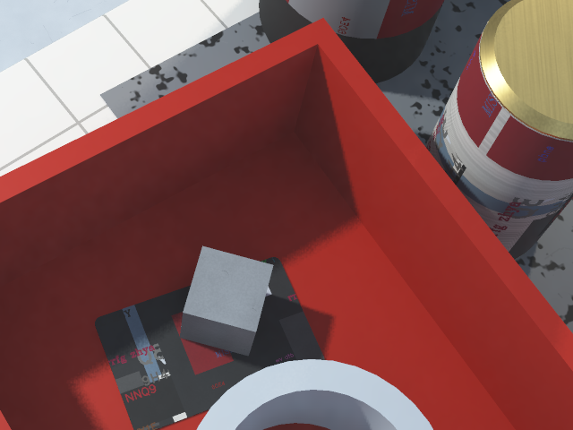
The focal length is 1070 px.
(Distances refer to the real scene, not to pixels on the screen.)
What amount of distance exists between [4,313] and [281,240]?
12.5cm

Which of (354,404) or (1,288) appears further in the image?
(1,288)

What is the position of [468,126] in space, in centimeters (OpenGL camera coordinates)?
(7.1, 3.4, -41.6)

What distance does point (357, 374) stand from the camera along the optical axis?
40.7cm

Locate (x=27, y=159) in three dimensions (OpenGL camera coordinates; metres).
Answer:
(-0.118, 0.025, -0.485)

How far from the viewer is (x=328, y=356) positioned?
460 millimetres

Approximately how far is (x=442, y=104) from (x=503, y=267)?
0.14 metres

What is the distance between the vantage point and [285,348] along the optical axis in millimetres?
458

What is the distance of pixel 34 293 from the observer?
0.45 m

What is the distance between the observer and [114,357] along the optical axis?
44.6cm

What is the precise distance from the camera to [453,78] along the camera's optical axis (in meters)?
0.54

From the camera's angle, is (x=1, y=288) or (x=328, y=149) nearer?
(x=1, y=288)

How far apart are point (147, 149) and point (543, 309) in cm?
16.6

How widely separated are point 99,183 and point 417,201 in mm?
128

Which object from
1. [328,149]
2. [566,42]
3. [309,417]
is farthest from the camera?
[328,149]

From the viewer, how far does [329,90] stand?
17.87 inches

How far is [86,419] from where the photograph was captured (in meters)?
0.43
